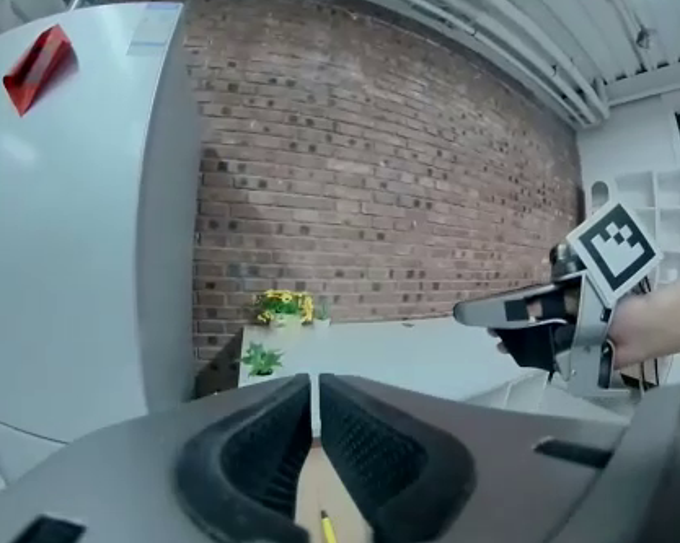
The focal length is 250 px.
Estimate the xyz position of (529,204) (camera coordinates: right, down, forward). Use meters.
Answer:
(1.366, -0.455, 1.531)

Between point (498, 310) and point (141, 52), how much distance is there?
0.597m

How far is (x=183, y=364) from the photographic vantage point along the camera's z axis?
0.618 meters

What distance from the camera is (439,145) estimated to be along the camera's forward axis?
1.172 metres

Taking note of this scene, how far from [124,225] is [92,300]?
127 mm

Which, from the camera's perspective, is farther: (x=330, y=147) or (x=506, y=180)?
(x=506, y=180)

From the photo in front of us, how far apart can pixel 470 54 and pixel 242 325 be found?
2.115 metres

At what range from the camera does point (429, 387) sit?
606 millimetres

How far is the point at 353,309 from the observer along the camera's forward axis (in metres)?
1.089

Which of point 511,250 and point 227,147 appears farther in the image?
point 511,250

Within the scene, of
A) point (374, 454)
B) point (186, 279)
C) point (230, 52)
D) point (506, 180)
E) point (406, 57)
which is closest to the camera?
point (374, 454)

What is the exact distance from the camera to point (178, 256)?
1.829 feet

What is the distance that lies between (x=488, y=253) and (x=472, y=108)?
0.883 meters

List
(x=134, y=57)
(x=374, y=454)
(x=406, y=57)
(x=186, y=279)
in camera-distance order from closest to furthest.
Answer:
(x=374, y=454) → (x=134, y=57) → (x=186, y=279) → (x=406, y=57)

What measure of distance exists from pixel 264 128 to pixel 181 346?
847mm

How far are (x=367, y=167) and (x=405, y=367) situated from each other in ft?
2.682

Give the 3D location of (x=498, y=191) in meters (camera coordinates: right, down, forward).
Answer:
(0.996, -0.481, 1.379)

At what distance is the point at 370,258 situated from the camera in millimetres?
1092

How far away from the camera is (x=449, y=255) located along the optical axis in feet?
4.149

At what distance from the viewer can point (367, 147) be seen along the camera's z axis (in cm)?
102.6

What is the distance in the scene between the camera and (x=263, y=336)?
83.1cm

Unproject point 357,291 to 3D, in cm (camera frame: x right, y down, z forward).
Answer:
(8.0, 8.7, 108.7)

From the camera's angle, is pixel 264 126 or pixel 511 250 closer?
pixel 264 126
